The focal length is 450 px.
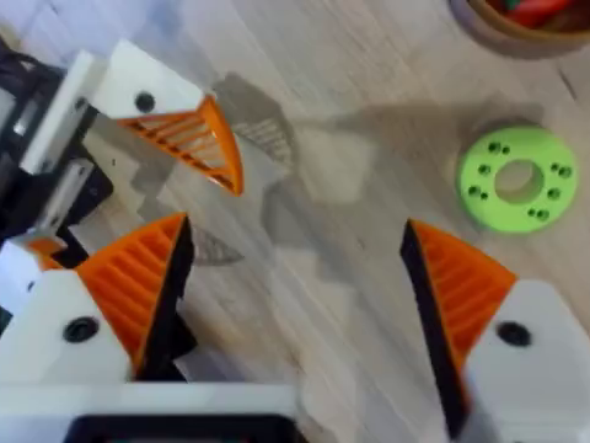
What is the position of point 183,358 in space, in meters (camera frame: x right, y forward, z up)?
(-0.115, 0.466, -0.142)

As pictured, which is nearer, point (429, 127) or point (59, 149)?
point (59, 149)

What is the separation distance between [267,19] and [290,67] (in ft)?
0.149

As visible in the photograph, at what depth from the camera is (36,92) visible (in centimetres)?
22.7

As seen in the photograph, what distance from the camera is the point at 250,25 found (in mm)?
392

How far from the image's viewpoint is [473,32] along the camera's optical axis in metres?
0.367

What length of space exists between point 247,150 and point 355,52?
0.128 meters

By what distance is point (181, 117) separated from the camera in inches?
9.76

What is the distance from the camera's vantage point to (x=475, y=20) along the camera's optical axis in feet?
1.197

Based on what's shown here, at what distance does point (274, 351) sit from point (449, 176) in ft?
0.770

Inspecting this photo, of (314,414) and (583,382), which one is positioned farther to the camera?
(314,414)

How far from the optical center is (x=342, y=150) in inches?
15.76

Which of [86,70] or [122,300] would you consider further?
[86,70]

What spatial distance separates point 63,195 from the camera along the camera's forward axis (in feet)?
0.905

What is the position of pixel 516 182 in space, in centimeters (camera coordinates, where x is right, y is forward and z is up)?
(18.6, 37.9, 3.3)

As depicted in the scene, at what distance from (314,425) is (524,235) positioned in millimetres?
271

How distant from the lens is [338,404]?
0.447 meters

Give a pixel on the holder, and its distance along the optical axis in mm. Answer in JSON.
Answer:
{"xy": [477, 186], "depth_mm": 371}
